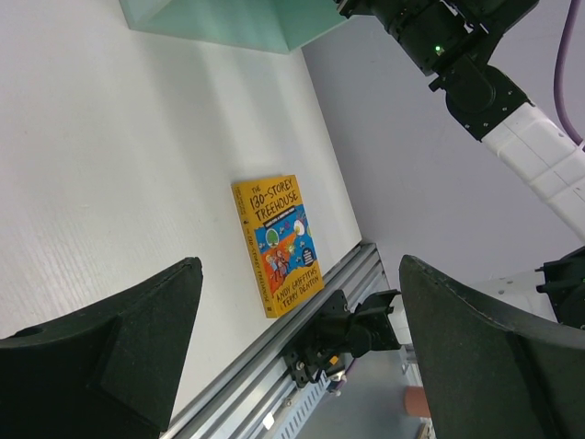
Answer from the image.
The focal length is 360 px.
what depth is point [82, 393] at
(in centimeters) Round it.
Depth: 7 cm.
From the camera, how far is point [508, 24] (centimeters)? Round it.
Roughly 33 cm from the viewpoint.
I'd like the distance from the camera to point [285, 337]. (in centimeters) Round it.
54 cm.
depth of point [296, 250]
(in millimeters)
Roughly 574 mm from the viewpoint.
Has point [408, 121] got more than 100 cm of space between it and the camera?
Nope.
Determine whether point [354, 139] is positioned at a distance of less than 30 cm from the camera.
Nope.
